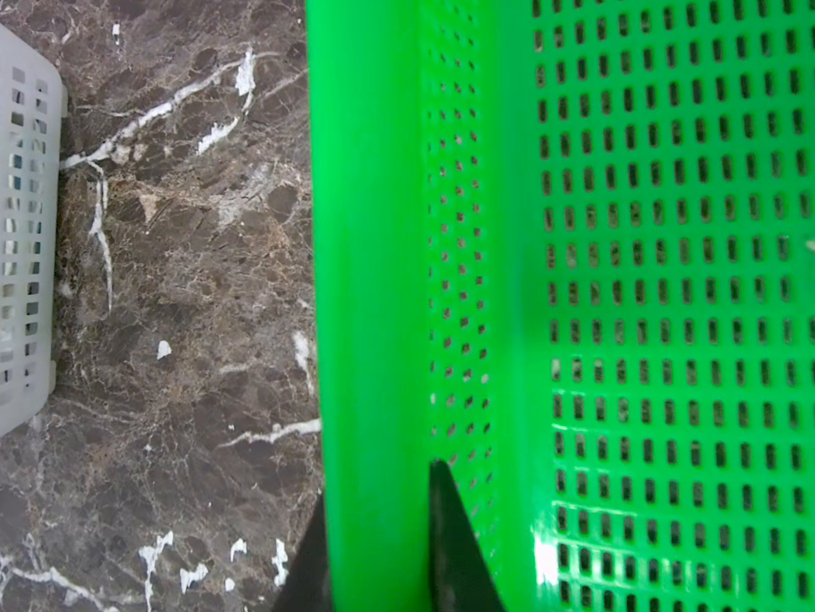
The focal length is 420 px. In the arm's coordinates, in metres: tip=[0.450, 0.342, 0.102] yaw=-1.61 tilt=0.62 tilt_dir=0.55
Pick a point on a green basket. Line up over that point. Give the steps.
Green basket: at (651, 81)
Spot straight below the gripper: (444, 402)
Gap right in the image ≈ 0.069 m
Gap up in the image ≈ 0.104 m
Image right, in the arm's axes = (cos(yaw), sin(yaw)) = (cos(-1.61), sin(-1.61)) = (-0.039, -0.999)
Image up, in the arm's axes = (-sin(yaw), cos(yaw)) = (0.999, -0.039)
Move = gap right × image right + gap up × image up = 0.069 × (-0.039, -0.999) + 0.104 × (0.999, -0.039) = (0.101, -0.073) m
New position = tip + move = (0.450, 0.342) + (0.101, -0.073) = (0.551, 0.269) m
Distance to move = √(0.101² + (-0.073)²) = 0.125 m
Lined up before the move (within 0.02 m)? 0.125 ≥ 0.02, so no
